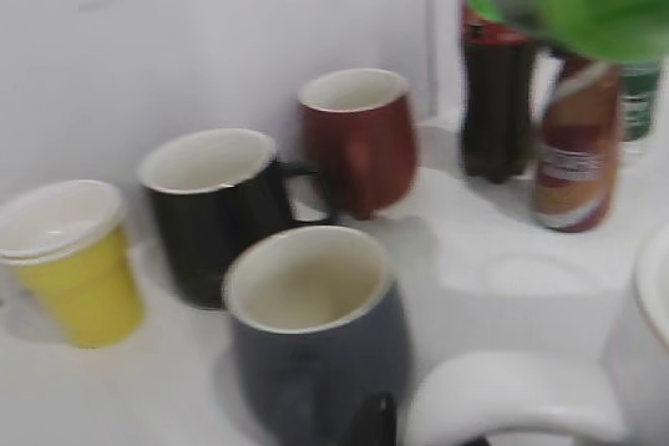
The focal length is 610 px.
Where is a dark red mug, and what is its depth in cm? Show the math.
Position in the image: (361, 138)
Edges: (303, 151), (416, 137)
Size in pixels = √((416 - 303)² + (151 - 137)²) = 114 px
Physical size ≈ 8.7 cm
Depth = focal length · physical size / size in pixels = 610 · 8.7 / 114 = 46.6 cm
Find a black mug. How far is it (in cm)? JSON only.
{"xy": [204, 218], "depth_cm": 36.2}
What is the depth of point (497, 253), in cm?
42.2
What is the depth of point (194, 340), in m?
0.380
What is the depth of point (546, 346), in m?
0.351
